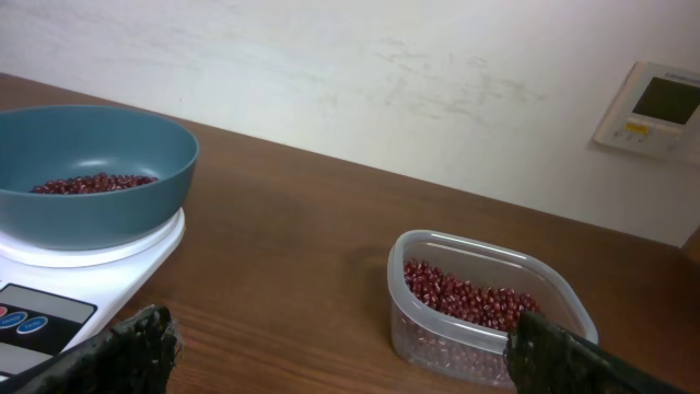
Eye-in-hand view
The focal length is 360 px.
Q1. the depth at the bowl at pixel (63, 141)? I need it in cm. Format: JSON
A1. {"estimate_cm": 34}

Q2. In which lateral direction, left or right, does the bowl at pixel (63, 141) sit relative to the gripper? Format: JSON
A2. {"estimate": "left"}

